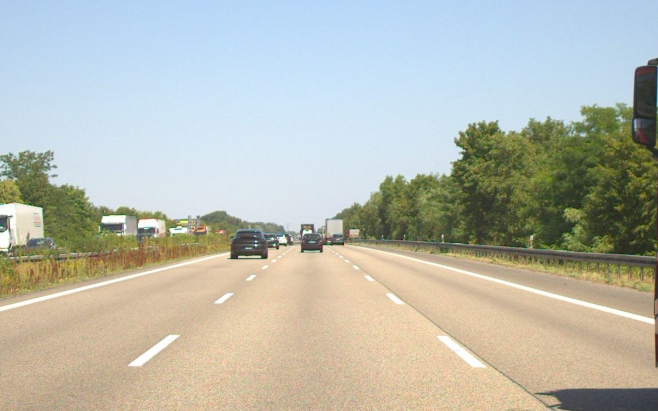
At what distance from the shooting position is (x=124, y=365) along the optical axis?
764 inches

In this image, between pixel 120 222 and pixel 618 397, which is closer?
pixel 618 397

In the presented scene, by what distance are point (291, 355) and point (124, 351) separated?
6.80 ft

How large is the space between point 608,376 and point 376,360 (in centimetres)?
298

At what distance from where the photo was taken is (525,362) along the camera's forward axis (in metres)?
20.2

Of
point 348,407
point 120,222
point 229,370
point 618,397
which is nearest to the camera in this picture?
point 348,407

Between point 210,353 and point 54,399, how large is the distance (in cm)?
599

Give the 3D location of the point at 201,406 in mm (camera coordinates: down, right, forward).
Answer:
(1648, -1052, 15226)

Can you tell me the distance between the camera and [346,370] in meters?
19.1

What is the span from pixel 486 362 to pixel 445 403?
4.73 metres

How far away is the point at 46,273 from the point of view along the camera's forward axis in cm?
4591

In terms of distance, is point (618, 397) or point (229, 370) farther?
point (229, 370)

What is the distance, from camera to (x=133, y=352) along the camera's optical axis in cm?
2140

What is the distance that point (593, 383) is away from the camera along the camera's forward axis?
1759 centimetres

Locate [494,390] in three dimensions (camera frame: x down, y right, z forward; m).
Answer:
(1.67, 1.50, 16.83)

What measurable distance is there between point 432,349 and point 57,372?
212 inches

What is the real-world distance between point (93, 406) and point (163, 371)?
3581 millimetres

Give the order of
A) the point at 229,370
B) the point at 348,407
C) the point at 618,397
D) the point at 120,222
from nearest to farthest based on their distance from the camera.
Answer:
the point at 348,407 < the point at 618,397 < the point at 229,370 < the point at 120,222

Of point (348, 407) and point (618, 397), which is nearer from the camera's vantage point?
point (348, 407)

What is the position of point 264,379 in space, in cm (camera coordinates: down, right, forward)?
(167, -62, 1784)

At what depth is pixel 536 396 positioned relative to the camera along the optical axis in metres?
16.2

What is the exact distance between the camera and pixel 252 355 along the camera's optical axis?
20.8 metres

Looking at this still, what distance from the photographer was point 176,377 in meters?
18.0
